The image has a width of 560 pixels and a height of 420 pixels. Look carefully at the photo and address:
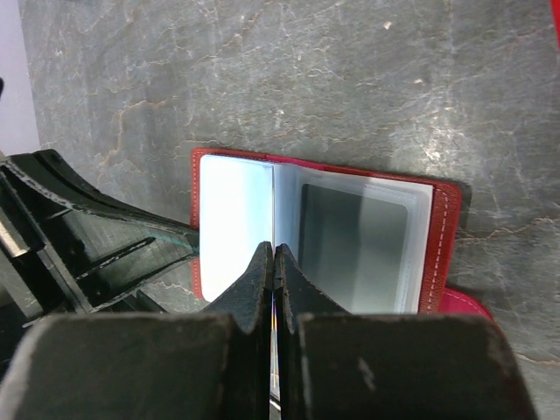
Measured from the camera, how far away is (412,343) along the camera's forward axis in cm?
3.3

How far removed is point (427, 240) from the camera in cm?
13.5

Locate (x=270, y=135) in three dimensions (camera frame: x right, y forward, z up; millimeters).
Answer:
(-4, 186, 41)

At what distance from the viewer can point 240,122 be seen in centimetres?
20.0

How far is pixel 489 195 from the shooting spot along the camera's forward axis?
12.1cm

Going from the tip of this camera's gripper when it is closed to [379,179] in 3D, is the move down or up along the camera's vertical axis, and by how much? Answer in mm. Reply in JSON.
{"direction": "up", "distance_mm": 31}

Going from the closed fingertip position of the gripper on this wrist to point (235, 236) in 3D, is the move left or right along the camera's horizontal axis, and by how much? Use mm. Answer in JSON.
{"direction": "left", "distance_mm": 22}

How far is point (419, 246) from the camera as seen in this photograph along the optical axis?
137 millimetres

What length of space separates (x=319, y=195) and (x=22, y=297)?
170 mm

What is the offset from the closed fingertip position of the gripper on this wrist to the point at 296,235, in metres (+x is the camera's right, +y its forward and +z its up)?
(0.011, 0.032, 0.005)

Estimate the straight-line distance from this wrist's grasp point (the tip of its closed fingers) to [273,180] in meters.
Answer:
0.040

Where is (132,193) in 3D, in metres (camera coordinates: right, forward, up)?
(-0.134, 0.314, 0.016)

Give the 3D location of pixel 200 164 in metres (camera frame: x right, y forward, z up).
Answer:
(-0.047, 0.208, 0.028)

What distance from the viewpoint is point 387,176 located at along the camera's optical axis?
0.144 m

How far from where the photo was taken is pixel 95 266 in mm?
209

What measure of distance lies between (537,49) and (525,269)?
0.072 metres

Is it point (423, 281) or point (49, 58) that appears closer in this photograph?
point (423, 281)

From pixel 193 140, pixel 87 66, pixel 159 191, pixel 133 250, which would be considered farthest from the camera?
pixel 87 66

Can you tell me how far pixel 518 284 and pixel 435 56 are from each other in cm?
8.7

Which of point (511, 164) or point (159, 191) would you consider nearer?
point (511, 164)

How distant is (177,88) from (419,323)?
240 millimetres

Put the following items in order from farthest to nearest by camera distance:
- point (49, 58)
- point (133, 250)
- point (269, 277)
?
point (49, 58)
point (133, 250)
point (269, 277)

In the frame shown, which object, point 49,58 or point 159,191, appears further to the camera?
point 49,58

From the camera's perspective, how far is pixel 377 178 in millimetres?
145

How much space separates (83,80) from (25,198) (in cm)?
20.8

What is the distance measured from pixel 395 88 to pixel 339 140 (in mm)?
33

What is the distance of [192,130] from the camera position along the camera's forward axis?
9.21 inches
